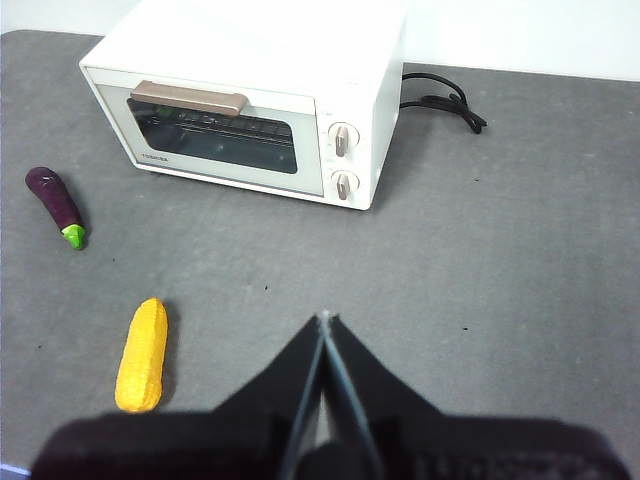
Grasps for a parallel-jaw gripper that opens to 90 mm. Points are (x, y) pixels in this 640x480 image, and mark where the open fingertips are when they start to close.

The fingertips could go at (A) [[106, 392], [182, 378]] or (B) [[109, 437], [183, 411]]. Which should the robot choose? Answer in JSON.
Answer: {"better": "A", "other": "slips"}

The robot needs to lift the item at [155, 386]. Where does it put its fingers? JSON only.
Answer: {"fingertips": [[118, 357], [180, 357]]}

